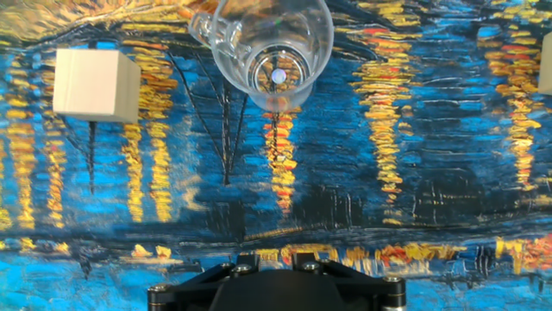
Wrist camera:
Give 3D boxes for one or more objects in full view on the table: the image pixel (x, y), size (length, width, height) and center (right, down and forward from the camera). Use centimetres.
beige wooden cube: [90, 85], [6.3, 6.2, 5.8], [-17.3, -6.4, 39.3] cm

